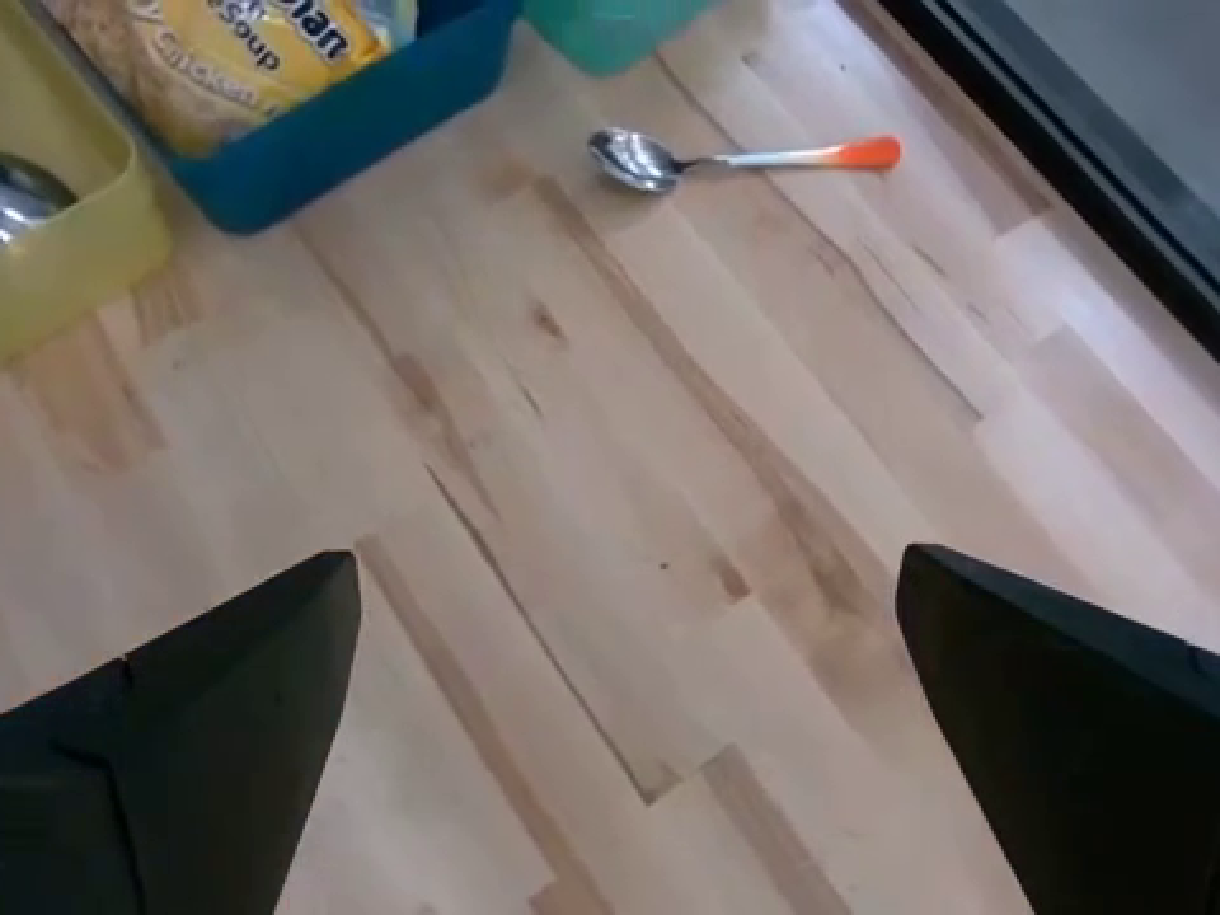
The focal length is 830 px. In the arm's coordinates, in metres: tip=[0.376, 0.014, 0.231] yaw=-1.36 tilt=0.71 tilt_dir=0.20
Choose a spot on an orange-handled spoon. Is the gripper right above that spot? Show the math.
Orange-handled spoon: at (634, 156)
Going straight down, the gripper lands at: (586, 698)
Offset right in the image: about 0.023 m
Offset up in the image: about 0.254 m
Image right, in the arm's axes = (cos(yaw), sin(yaw)) = (cos(-1.36), sin(-1.36)) = (0.209, -0.978)
Image up, in the arm's axes = (-sin(yaw), cos(yaw)) = (0.978, 0.209)
Move = offset right * image right + offset up * image up = 0.023 * (0.209, -0.978) + 0.254 * (0.978, 0.209) = (0.253, 0.031) m
Target = tip + move = (0.376, 0.014) + (0.253, 0.031) = (0.629, 0.045) m
Length of the move = sqrt(0.253^2 + 0.031^2) = 0.255 m
Lined up (within 0.02 m)? 0.255 >= 0.02, so no
